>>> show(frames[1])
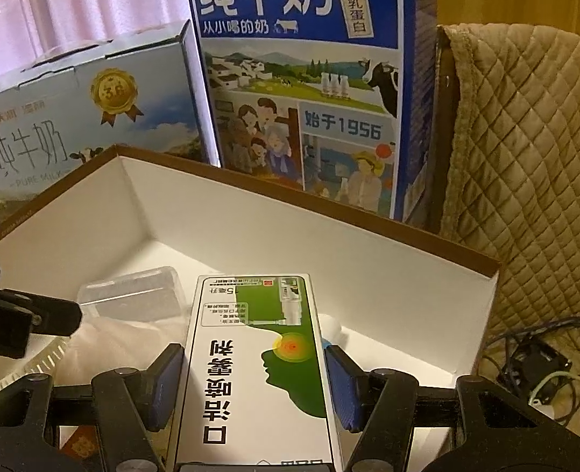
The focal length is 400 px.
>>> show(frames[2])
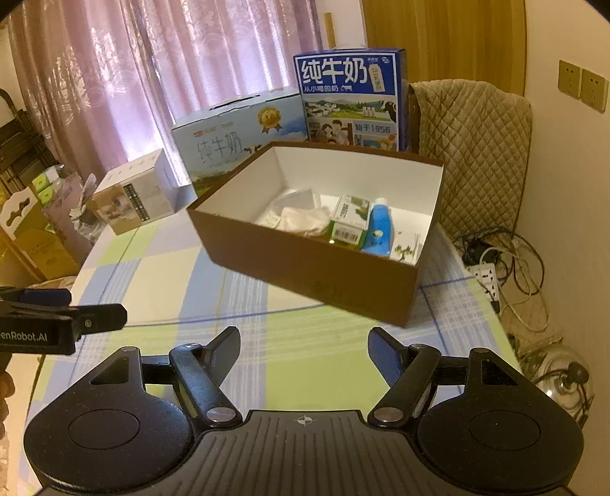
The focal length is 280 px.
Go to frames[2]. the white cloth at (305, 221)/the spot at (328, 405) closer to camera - the spot at (328, 405)
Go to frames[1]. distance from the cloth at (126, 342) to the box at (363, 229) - 175 millimetres
